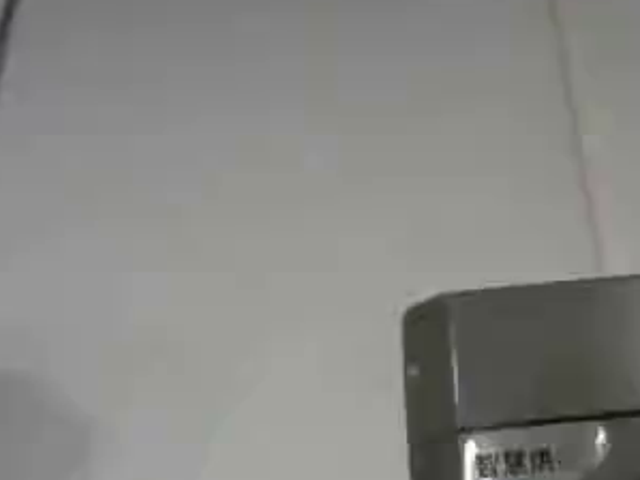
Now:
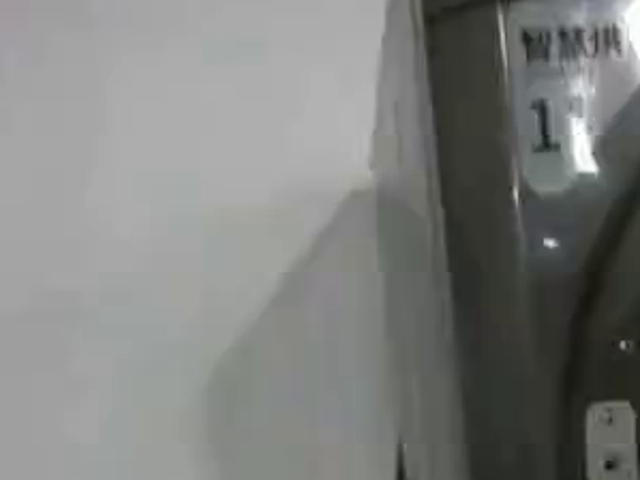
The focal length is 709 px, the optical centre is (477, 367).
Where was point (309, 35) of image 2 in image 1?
[380, 395]
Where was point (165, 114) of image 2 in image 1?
[259, 464]
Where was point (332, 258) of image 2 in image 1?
out of view
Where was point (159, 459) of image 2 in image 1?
out of view
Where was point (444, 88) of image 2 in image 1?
out of view
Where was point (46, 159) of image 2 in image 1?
out of view
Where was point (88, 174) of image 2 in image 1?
out of view
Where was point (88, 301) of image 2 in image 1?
out of view
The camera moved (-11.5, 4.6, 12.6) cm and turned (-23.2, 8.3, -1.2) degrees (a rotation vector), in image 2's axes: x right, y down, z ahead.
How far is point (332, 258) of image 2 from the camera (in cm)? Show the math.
Same point in image 1: out of view, so can't triangulate
Depth ≈ 120.8 cm
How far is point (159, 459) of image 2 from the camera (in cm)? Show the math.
Same point in image 1: out of view, so can't triangulate
Depth ≈ 114.6 cm
